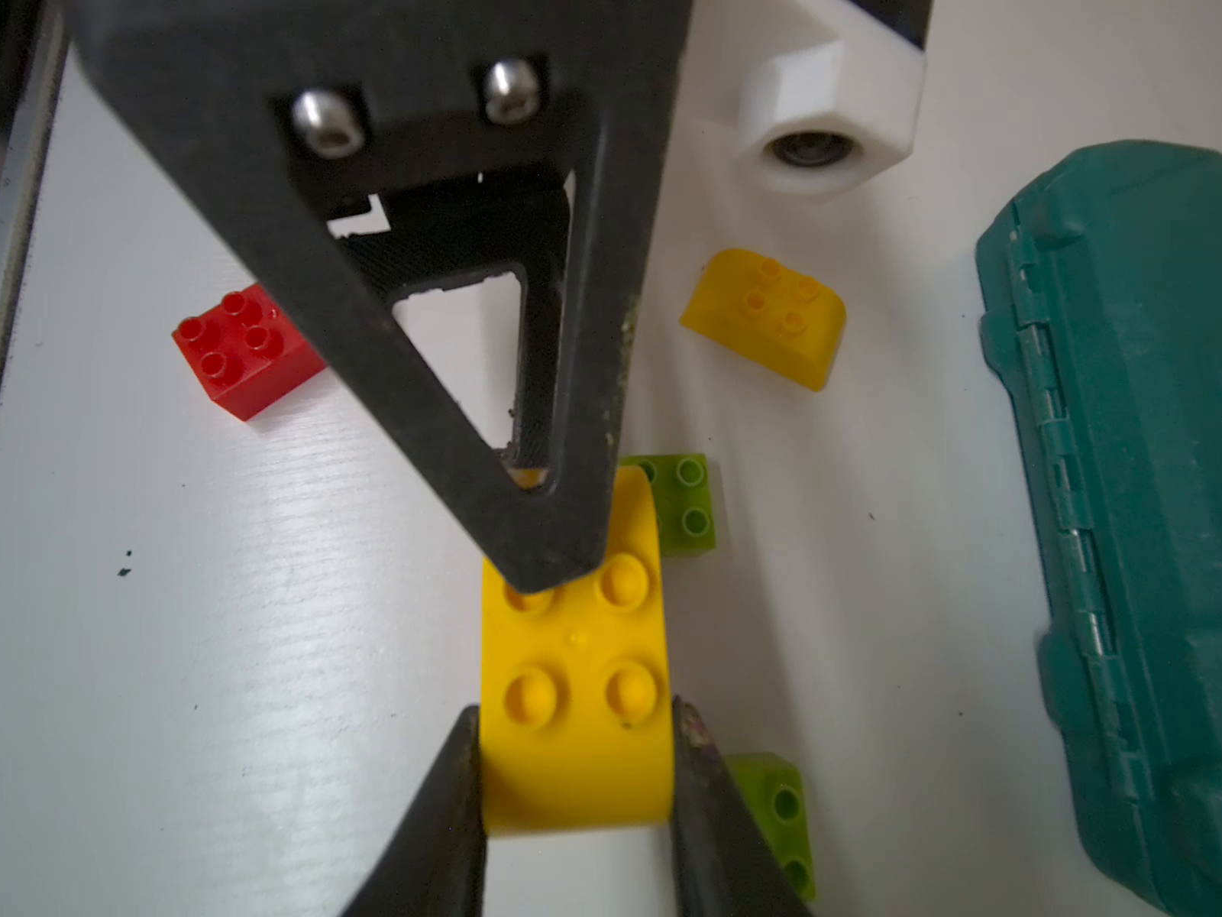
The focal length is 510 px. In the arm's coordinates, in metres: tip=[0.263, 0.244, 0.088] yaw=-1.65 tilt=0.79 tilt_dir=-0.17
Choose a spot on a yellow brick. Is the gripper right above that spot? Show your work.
Yellow brick: pixel (575, 660)
Going straight down, the gripper lands at: (582, 743)
Offset right in the image ≈ -0.002 m
Offset up in the image ≈ 0.014 m
Image right, in the arm's axes = (cos(yaw), sin(yaw)) = (cos(-1.65), sin(-1.65)) = (-0.079, -0.997)
Image up, in the arm's axes = (-sin(yaw), cos(yaw)) = (0.997, -0.079)
Move = offset right × image right + offset up × image up = -0.002 × (-0.079, -0.997) + 0.014 × (0.997, -0.079) = (0.014, 0.001) m
Goal = tip + move = (0.263, 0.244) + (0.014, 0.001) = (0.277, 0.245) m
Distance to move = √(0.014² + 0.001²) = 0.014 m
Lined up (within 0.02 m)? 0.014 < 0.02, so yes
